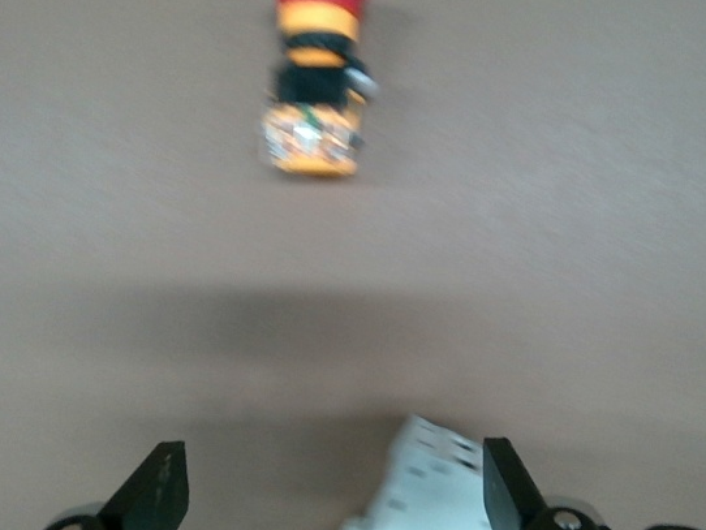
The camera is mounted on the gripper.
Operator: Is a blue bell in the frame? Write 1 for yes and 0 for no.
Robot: 0
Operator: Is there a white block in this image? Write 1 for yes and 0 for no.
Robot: 1
